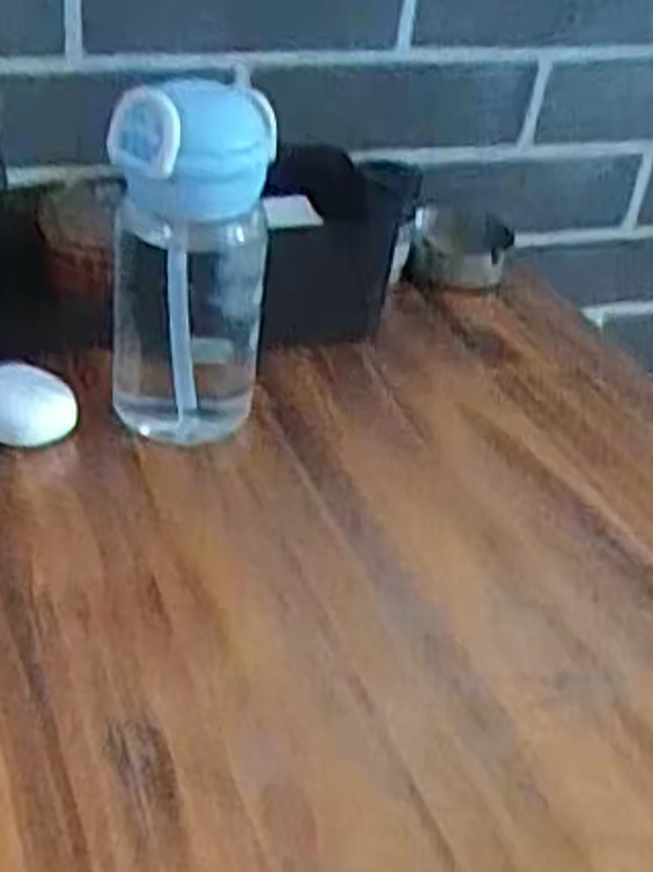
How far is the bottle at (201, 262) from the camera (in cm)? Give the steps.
Opposite edges: (189, 79), (189, 445)
Actual size ≈ 19.1 cm
Size in pixels = 445 - 79 = 366 px
Focal length ≈ 1170 px
Distance = focal length * actual size / size in pixels = 1170 * 19.1 / 366 = 61.1 cm
